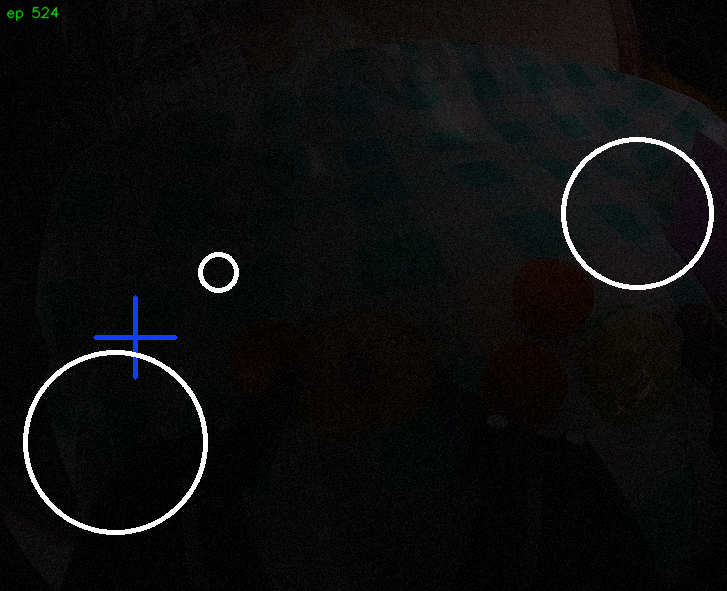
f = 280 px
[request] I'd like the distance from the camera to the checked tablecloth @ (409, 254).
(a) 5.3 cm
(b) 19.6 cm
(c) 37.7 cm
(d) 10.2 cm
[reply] b
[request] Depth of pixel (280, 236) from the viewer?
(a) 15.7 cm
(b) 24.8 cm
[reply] b
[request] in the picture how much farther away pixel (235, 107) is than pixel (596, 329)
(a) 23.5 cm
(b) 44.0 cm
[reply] a
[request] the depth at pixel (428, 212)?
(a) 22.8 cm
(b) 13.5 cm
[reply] a
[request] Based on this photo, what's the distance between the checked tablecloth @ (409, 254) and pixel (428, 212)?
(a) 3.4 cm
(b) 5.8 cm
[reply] b
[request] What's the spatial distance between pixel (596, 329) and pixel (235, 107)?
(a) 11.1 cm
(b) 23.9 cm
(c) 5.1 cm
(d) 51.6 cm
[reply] d
